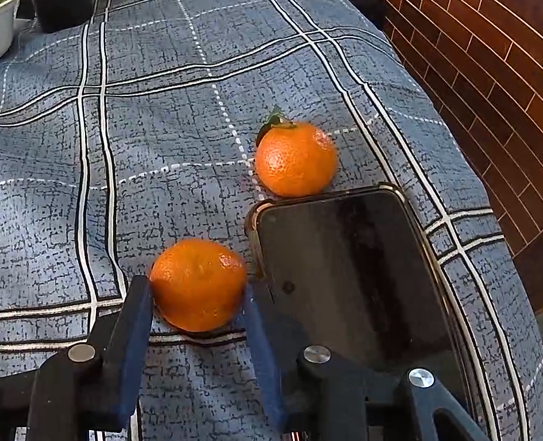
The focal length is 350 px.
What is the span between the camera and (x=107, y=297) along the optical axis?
0.415 ft

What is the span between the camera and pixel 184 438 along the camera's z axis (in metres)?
0.106

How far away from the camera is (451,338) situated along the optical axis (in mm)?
128

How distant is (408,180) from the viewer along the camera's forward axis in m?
0.166

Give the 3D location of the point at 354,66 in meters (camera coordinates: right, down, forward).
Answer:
(0.056, -0.094, 0.204)

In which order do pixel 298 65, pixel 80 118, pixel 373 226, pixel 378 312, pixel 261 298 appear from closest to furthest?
pixel 261 298
pixel 378 312
pixel 373 226
pixel 80 118
pixel 298 65

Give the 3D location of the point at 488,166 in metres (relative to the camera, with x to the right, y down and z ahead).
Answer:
(0.513, -0.110, 0.702)

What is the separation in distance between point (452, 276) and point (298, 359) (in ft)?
0.309

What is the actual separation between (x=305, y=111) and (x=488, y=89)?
2.249 feet

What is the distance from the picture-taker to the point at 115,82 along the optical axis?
0.203 metres

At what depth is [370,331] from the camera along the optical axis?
0.128 meters

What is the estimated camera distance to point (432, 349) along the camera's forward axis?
0.125 m

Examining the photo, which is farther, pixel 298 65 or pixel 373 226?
pixel 298 65

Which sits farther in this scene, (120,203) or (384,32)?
(384,32)

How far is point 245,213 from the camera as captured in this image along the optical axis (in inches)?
6.32

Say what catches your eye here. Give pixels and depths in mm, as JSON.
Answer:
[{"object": "mandarin", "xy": [198, 283], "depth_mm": 112}, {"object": "phone", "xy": [349, 275], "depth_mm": 139}]

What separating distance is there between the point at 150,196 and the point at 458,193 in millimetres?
155

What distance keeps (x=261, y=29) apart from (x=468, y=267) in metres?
0.207
